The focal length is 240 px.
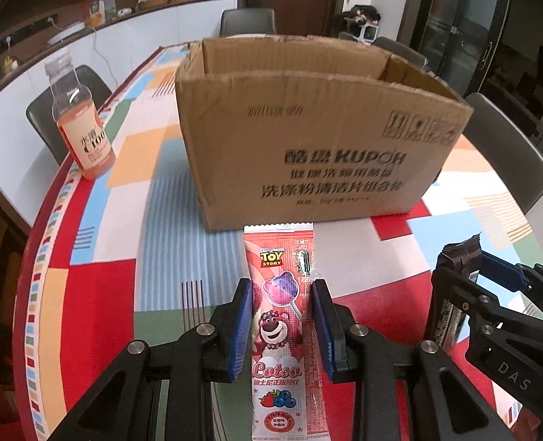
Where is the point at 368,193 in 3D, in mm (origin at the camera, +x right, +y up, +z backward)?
(91, 25, -208)

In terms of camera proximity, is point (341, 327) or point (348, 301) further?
point (348, 301)

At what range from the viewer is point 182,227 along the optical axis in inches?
9.20

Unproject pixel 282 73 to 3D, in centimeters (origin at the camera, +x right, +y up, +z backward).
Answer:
(0.5, 8.1, -11.2)

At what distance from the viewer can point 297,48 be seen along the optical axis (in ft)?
0.69

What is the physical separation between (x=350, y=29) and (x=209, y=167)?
2.35 m

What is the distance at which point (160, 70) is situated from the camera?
21.87 inches

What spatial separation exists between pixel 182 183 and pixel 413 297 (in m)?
0.28

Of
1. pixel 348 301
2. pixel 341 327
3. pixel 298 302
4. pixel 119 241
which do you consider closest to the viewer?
pixel 341 327

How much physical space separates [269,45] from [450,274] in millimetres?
267

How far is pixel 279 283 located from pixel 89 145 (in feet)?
1.02

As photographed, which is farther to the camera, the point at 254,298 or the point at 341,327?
the point at 254,298

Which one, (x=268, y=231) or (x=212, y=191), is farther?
(x=212, y=191)

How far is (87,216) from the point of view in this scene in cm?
23.7

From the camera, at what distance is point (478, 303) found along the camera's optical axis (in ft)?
0.28

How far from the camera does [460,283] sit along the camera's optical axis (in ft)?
0.35

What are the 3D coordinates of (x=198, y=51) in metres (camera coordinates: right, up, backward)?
(-0.069, 0.156, -0.170)

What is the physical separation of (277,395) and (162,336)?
124 mm

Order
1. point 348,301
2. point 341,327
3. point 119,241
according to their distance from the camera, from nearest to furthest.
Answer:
point 341,327 → point 348,301 → point 119,241

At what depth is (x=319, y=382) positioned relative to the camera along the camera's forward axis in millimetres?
96

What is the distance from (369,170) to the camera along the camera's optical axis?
0.18 m

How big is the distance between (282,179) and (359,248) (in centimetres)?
11.0

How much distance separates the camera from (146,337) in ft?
0.54
